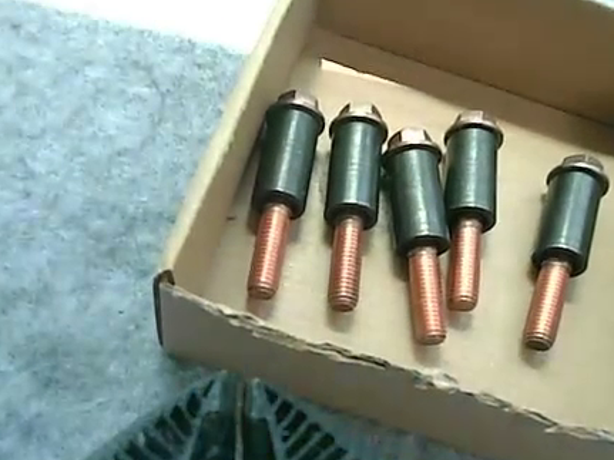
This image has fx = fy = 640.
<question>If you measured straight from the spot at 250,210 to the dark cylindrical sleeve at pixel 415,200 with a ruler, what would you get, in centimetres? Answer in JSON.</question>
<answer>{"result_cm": 5.4}</answer>
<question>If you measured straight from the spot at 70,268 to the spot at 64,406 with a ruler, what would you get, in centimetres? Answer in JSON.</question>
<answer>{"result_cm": 4.3}</answer>
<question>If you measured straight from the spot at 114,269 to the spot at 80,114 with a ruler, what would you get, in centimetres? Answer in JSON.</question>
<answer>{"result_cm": 6.2}</answer>
